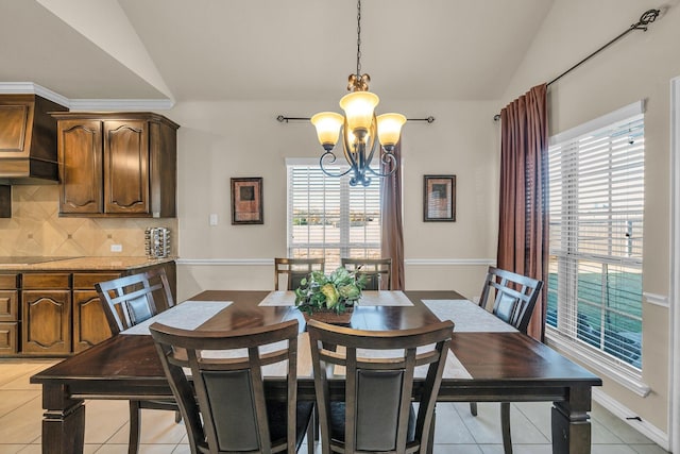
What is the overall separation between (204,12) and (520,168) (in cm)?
308

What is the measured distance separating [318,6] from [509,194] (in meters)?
2.41

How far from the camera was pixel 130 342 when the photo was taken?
4.65 feet

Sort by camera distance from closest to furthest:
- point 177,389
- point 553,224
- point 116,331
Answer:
point 177,389 → point 116,331 → point 553,224

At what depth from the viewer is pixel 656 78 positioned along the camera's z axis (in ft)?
6.22

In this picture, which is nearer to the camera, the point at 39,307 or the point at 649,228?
the point at 649,228

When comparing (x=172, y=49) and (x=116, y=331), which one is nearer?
(x=116, y=331)

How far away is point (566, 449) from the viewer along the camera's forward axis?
43.6 inches

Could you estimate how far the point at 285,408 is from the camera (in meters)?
1.42

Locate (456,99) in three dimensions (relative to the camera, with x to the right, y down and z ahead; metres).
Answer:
(1.27, -1.39, 3.61)

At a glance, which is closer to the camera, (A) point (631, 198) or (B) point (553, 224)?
(A) point (631, 198)

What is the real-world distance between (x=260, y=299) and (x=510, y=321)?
149cm

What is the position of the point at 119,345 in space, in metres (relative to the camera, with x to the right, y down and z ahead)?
(-0.93, 0.50, 1.39)

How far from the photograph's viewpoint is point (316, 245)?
3.75m

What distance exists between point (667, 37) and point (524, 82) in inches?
54.9

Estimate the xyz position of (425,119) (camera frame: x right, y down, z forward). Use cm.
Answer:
(93, -117, 361)

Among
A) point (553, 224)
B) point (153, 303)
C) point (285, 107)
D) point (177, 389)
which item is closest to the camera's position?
point (177, 389)

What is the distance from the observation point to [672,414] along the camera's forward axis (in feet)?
5.90

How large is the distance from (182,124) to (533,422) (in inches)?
161

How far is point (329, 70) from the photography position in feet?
10.7

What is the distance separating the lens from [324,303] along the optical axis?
63.8 inches

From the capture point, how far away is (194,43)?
10.0ft

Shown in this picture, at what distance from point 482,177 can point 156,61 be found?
354cm
